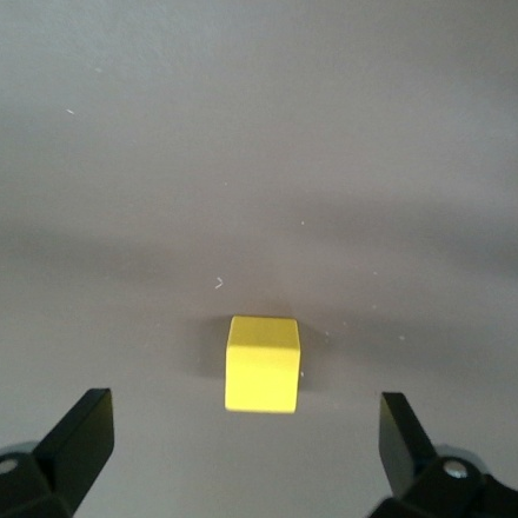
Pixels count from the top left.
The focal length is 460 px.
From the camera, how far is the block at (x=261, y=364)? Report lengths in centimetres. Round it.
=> Around 31 cm.
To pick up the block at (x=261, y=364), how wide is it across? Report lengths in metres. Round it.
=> Looks like 0.05 m.
